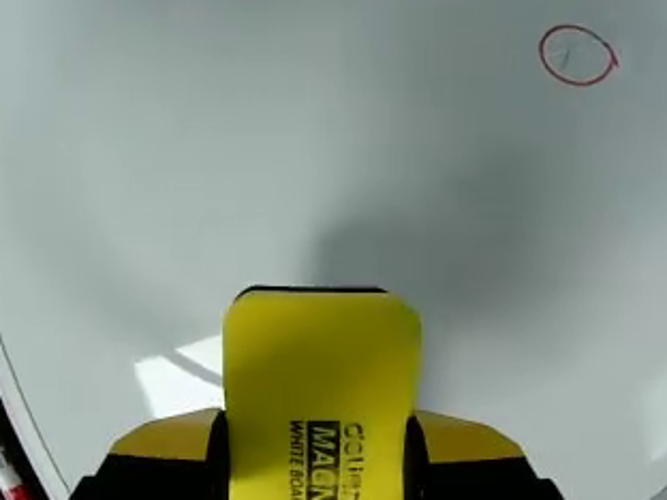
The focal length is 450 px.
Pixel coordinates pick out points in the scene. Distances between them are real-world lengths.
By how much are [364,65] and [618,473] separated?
25.5cm

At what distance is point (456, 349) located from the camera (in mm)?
192

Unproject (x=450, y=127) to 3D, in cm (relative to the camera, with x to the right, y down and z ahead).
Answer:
(5.3, -5.5, 19.2)

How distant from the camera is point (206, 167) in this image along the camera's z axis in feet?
0.628

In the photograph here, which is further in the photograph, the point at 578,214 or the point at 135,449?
the point at 578,214

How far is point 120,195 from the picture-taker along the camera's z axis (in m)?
0.191

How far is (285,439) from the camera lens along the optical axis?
0.098 metres

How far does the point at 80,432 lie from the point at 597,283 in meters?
0.267

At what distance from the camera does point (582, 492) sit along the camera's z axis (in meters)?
0.192

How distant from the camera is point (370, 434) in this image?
99 mm

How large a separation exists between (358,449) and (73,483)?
187 mm

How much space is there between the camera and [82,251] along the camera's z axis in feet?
0.625

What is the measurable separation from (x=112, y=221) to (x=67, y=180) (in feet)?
0.112

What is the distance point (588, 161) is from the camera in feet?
0.633

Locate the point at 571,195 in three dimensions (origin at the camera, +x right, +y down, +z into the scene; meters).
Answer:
(0.114, -0.024, 0.193)

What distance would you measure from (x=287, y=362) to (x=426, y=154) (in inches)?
4.97

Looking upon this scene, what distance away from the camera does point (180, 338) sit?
0.625ft

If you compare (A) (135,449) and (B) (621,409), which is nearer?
(A) (135,449)

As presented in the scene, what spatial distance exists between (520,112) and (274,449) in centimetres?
17.8

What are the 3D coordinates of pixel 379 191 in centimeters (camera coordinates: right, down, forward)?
(2.0, -2.5, 19.2)

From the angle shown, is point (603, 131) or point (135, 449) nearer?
point (135, 449)
